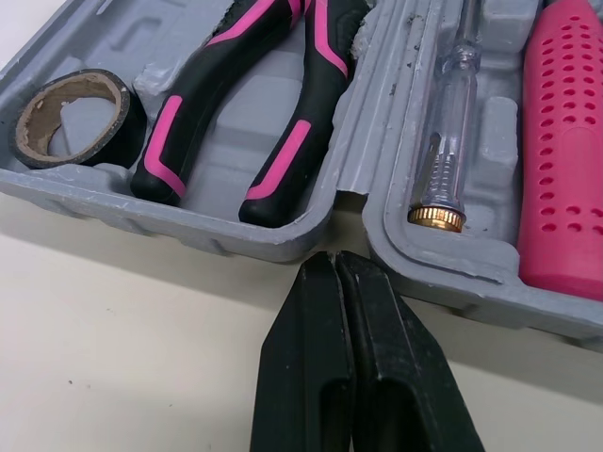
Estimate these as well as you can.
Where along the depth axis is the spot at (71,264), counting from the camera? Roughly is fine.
Looking through the camera, the spot at (71,264) is about 11 centimetres away.
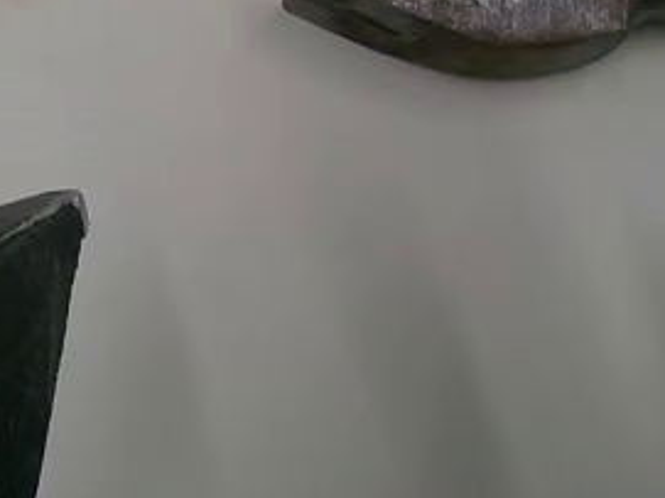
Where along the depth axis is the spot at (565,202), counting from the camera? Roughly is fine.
Looking through the camera, the spot at (565,202) is about 15 centimetres away.
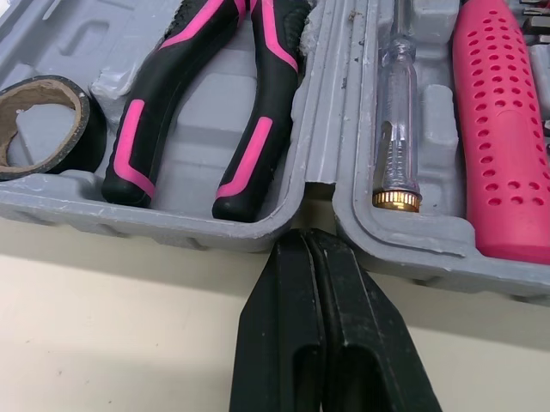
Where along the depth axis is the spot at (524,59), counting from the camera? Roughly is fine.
Looking through the camera, the spot at (524,59) is about 11 centimetres away.
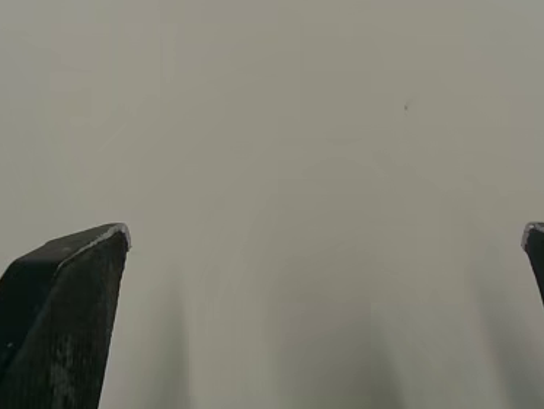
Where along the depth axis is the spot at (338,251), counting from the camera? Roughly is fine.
Looking through the camera, the spot at (338,251) is about 14 centimetres away.
